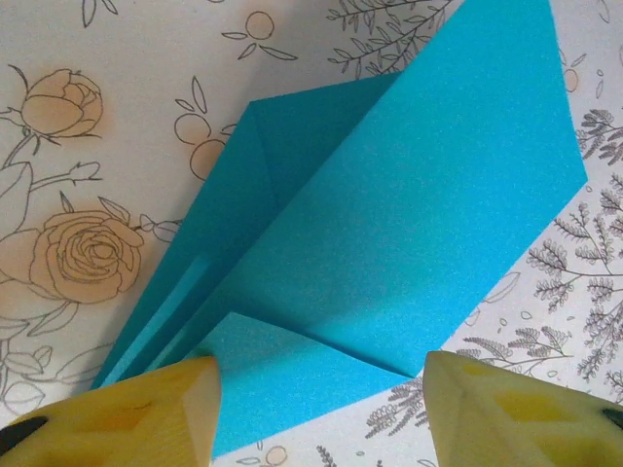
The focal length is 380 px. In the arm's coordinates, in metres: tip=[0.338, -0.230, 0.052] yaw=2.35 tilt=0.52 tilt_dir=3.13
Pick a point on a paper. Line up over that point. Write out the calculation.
Paper: pixel (348, 269)
Where the gripper would land: (302, 351)
Gap right in the image: about 0.012 m
Gap up in the image: about 0.023 m
Image right, in the arm's axes = (cos(yaw), sin(yaw)) = (cos(2.35), sin(2.35)) = (-0.703, 0.711)
Image up, in the arm's axes = (-sin(yaw), cos(yaw)) = (-0.711, -0.703)
Move = gap right * image right + gap up * image up = 0.012 * (-0.703, 0.711) + 0.023 * (-0.711, -0.703) = (-0.025, -0.008) m
New position = tip + move = (0.338, -0.230) + (-0.025, -0.008) = (0.313, -0.238) m
Distance to move = sqrt((-0.025)^2 + (-0.008)^2) = 0.026 m
Lined up before the move (within 0.02 m)? 0.026 >= 0.02, so no
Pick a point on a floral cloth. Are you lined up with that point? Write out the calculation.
Floral cloth: pixel (127, 94)
Where the gripper would land: (302, 351)
Gap right in the image: about -0.042 m
Gap up in the image: about 0.071 m
Image right, in the arm's axes = (cos(yaw), sin(yaw)) = (cos(2.35), sin(2.35)) = (-0.703, 0.711)
Image up, in the arm's axes = (-sin(yaw), cos(yaw)) = (-0.711, -0.703)
Move = gap right * image right + gap up * image up = -0.042 * (-0.703, 0.711) + 0.071 * (-0.711, -0.703) = (-0.021, -0.080) m
New position = tip + move = (0.338, -0.230) + (-0.021, -0.080) = (0.317, -0.310) m
Distance to move = sqrt((-0.021)^2 + (-0.080)^2) = 0.083 m
Lined up (within 0.02 m)? 0.083 >= 0.02, so no
